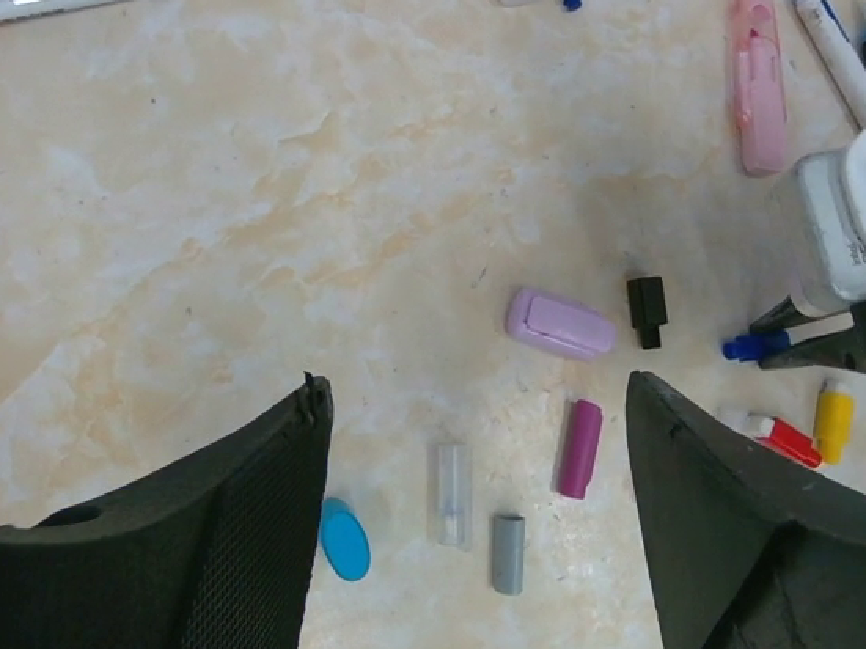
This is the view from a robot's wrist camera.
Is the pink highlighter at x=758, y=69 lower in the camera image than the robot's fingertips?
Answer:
no
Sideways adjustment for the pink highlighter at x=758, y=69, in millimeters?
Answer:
143 mm right
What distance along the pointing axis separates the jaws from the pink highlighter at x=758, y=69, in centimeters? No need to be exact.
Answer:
24 cm
